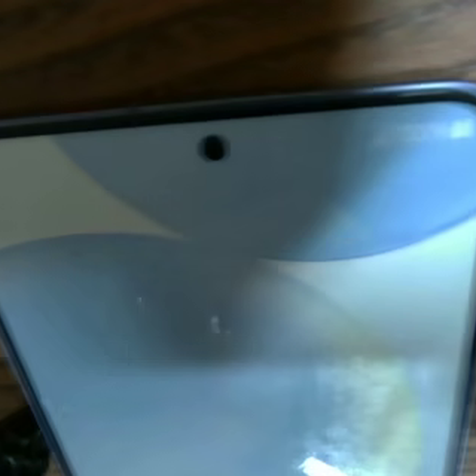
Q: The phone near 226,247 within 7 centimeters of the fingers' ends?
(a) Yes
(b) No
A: a
